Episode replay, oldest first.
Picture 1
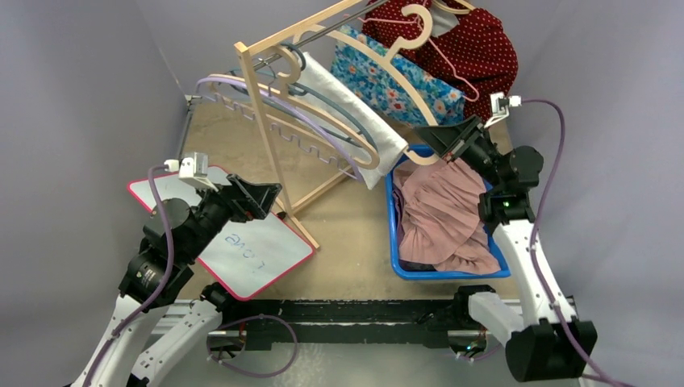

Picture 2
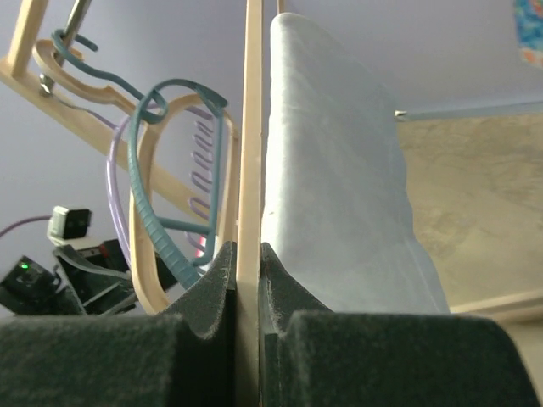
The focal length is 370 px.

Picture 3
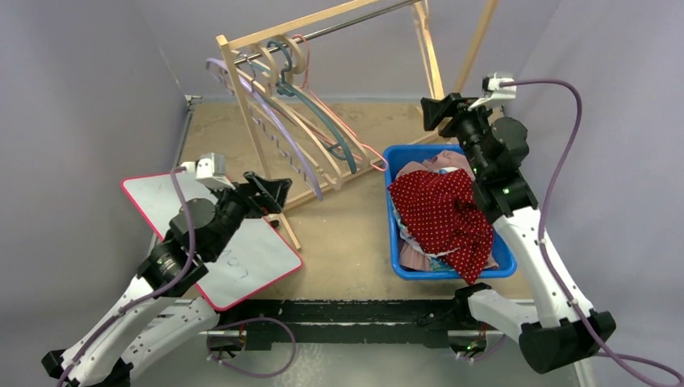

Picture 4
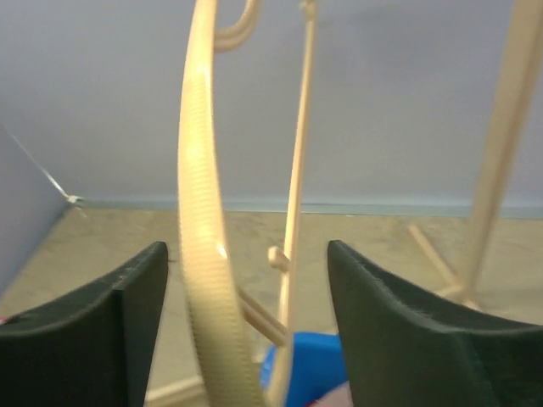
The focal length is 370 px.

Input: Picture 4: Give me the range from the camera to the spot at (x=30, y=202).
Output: About 86 cm.
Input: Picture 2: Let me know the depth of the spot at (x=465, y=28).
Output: Its depth is about 63 cm.
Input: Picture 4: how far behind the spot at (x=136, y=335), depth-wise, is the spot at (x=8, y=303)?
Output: by 63 cm
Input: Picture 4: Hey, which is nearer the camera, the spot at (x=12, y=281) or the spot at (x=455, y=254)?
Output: The spot at (x=455, y=254), by the look of it.
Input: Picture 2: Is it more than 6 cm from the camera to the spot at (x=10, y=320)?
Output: No
